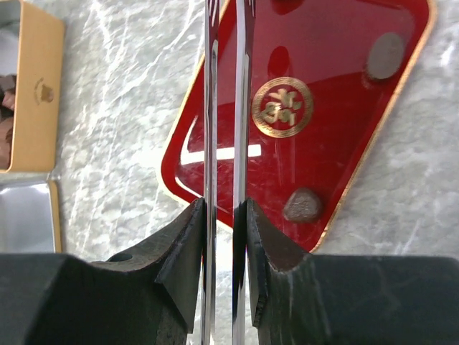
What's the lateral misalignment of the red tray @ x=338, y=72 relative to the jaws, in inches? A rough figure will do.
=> right: 4in
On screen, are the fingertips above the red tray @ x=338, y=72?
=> no
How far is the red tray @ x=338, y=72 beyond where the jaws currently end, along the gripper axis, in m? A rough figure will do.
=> 0.14m
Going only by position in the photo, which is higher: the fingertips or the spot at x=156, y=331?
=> the fingertips
